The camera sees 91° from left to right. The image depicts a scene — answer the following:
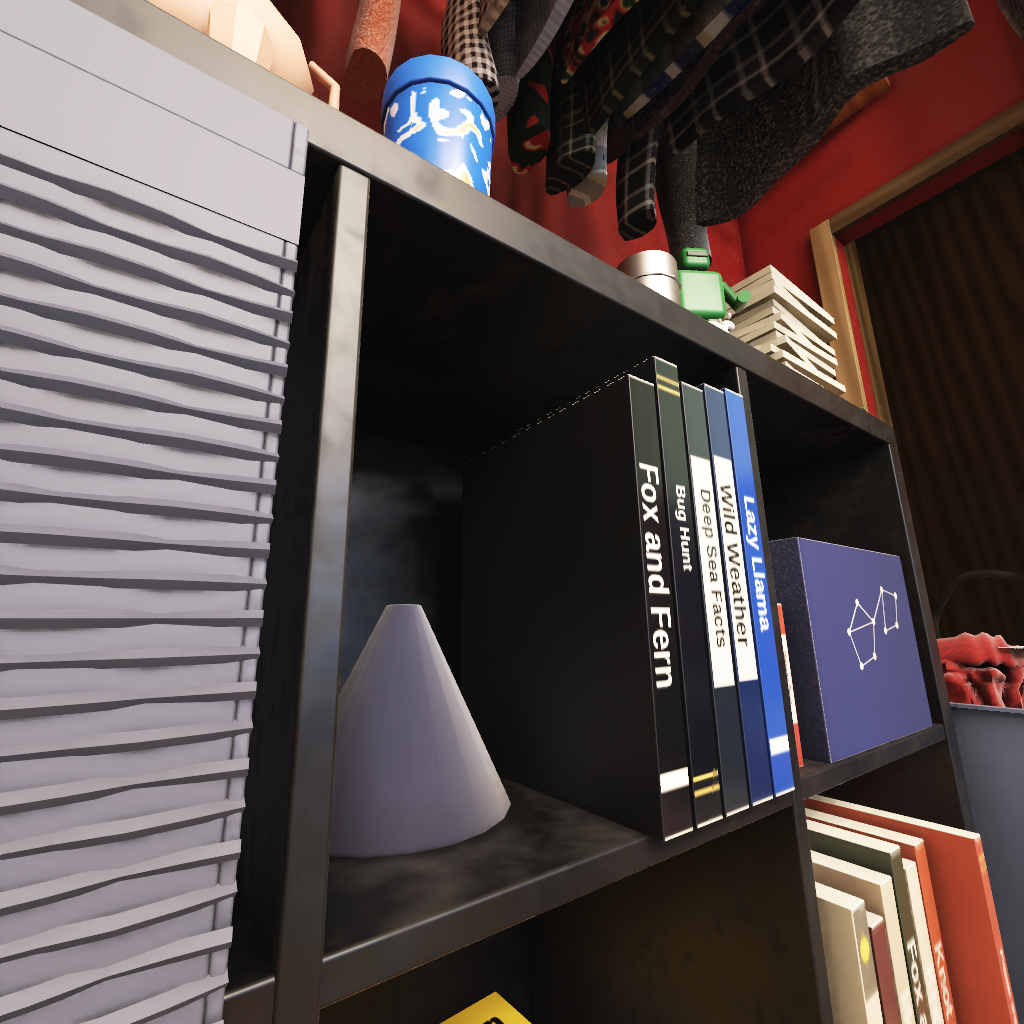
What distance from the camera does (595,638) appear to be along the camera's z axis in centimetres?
32.3

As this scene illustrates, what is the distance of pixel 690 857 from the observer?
1.378 feet

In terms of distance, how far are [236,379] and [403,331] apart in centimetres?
25.5

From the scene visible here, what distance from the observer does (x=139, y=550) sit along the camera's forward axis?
0.415ft

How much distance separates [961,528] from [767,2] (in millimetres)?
1604

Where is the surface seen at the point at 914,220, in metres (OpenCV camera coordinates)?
(1.409, -1.021, 1.737)

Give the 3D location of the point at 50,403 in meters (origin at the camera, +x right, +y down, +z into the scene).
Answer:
(-0.113, -0.027, 0.122)

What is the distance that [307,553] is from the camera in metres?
0.201

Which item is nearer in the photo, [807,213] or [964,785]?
[964,785]

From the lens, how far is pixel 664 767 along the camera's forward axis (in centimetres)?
27.6

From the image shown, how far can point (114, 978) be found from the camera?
0.358ft

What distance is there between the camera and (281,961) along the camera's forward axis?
0.552 ft

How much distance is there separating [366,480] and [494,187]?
2.019 feet

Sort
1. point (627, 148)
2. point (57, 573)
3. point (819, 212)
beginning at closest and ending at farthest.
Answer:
point (57, 573) → point (627, 148) → point (819, 212)

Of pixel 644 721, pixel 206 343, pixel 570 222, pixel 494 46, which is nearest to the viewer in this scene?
pixel 206 343

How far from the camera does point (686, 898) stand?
0.419 metres

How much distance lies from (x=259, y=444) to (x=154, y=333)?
3.8cm

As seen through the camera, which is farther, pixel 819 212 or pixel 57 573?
pixel 819 212

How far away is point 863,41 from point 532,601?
679 millimetres

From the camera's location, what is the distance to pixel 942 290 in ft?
5.406

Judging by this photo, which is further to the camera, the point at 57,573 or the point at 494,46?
the point at 494,46

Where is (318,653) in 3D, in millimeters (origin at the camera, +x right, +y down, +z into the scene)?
(-76, 55, 194)

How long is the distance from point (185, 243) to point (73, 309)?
0.124ft
